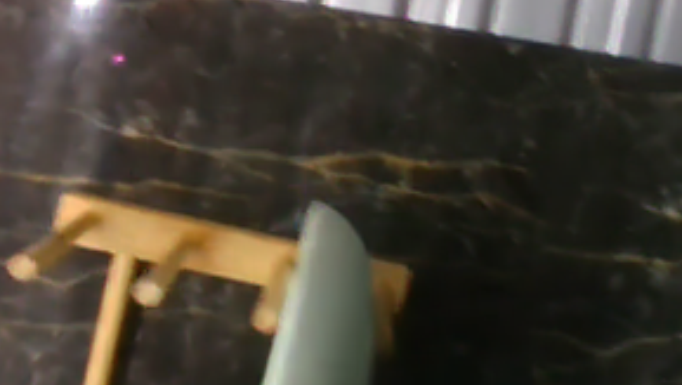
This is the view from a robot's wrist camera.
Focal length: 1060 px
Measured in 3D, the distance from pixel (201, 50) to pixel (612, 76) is 192 mm.
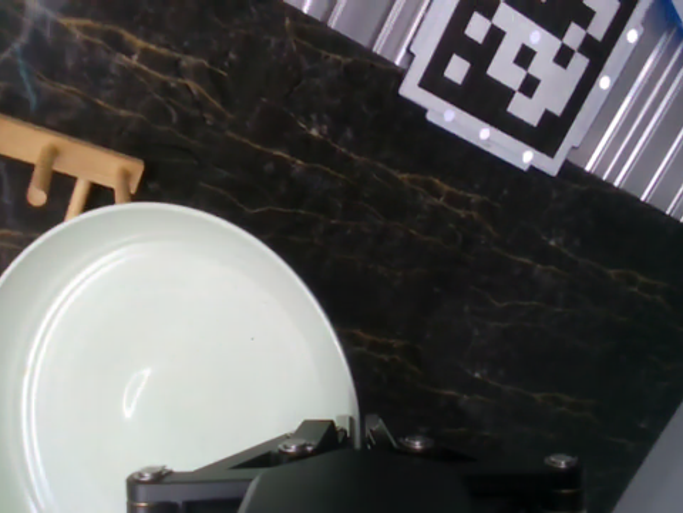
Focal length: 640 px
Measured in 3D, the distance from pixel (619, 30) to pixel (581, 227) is 176 mm.
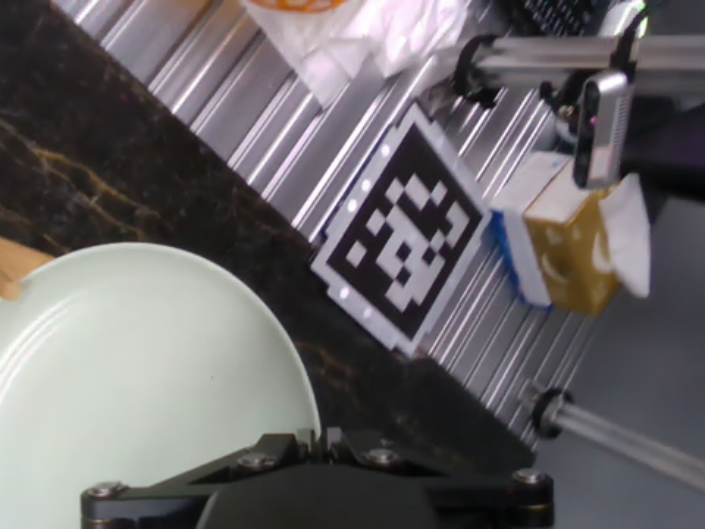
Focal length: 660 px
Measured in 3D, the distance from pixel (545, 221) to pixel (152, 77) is 398 mm.
